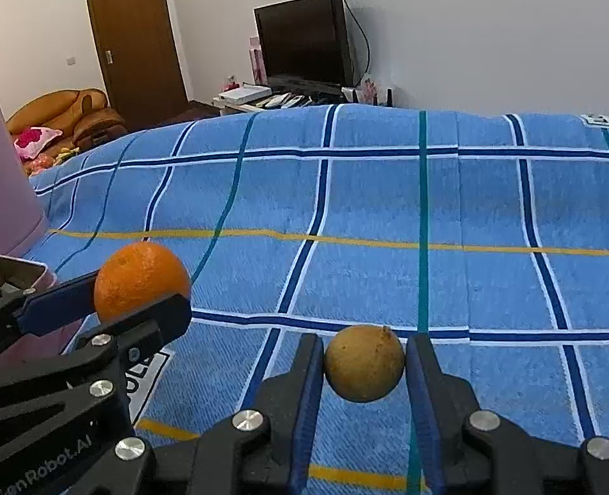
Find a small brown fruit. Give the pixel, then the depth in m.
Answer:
(364,362), 0.111 m

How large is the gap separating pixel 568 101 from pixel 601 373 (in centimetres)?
117.9

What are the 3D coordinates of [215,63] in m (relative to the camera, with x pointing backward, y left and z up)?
(-3.196, 0.841, 1.625)

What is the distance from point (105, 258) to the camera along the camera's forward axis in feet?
1.048

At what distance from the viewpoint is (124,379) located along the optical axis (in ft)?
0.373

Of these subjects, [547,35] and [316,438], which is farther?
[547,35]

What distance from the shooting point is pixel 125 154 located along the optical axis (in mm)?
392

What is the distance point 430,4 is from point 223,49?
2187 millimetres

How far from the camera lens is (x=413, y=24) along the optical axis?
133.4 centimetres

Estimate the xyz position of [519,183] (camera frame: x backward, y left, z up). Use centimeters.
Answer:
(-24.7, -15.2, 4.6)

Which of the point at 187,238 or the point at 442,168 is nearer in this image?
the point at 442,168

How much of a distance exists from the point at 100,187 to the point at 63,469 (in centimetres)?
37.2

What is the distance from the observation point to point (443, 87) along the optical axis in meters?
1.369

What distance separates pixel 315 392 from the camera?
10.2 cm

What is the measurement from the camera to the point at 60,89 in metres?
3.385

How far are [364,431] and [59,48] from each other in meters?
4.604

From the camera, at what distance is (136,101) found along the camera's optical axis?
13.003 ft
